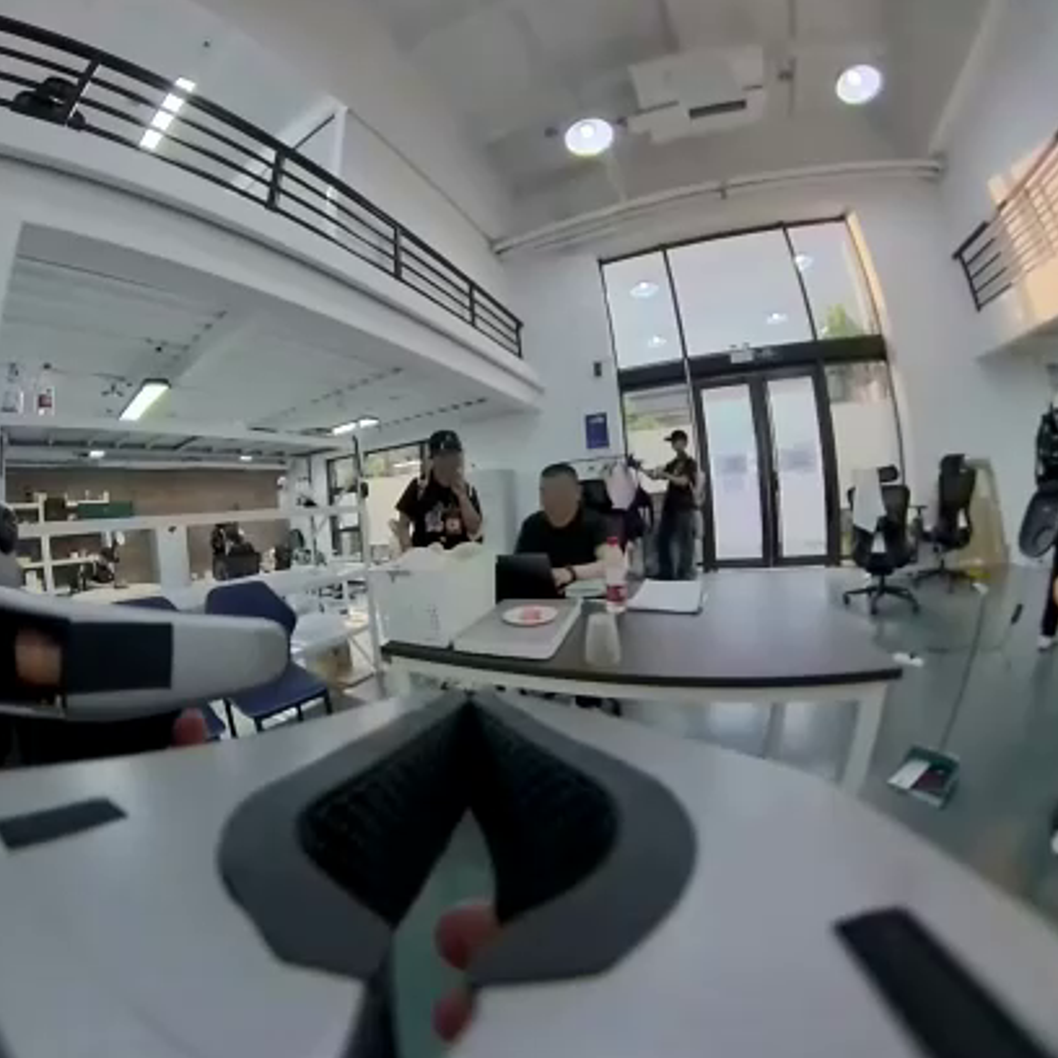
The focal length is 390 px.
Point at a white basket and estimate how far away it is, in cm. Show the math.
Location: (429, 608)
Endpoints: (430, 568), (447, 644)
Apparent size = √((447 − 430)² + (644 − 568)²) = 78 px
True size ≈ 20.2 cm
Depth = focal length × true size / apparent size = 390 × 20.2 / 78 = 101.0 cm
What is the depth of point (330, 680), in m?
2.39
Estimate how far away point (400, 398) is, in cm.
493.1
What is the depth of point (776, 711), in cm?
118.6
